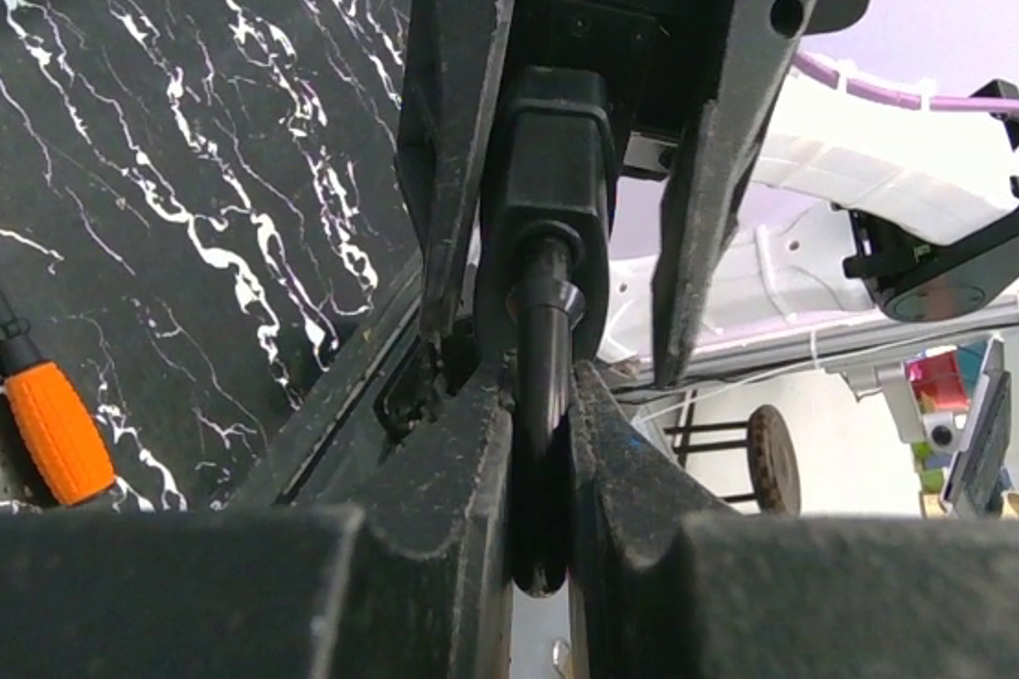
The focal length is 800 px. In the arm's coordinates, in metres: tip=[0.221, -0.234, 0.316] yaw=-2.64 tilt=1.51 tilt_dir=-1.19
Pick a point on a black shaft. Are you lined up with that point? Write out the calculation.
Black shaft: at (543, 310)
Spot straight below the gripper: left of the picture
Gap right in the picture ≈ -0.016 m (measured in the arm's xy plane; from this camera angle, the point appears right of the landing spot)
Gap up in the picture ≈ 0.002 m
Picture right, in the arm's axes = (cos(yaw), sin(yaw)) = (cos(-2.64), sin(-2.64)) = (-0.877, -0.481)
Picture up, in the arm's axes = (-sin(yaw), cos(yaw)) = (0.481, -0.877)
Move = gap right × picture right + gap up × picture up = -0.016 × (-0.877, -0.481) + 0.002 × (0.481, -0.877) = (0.015, 0.006) m
Target = tip + move = (0.221, -0.234) + (0.015, 0.006) = (0.236, -0.228) m
Length of the move = √(0.015² + 0.006²) = 0.016 m
Lined up (within 0.02 m)? 0.016 < 0.02, so yes
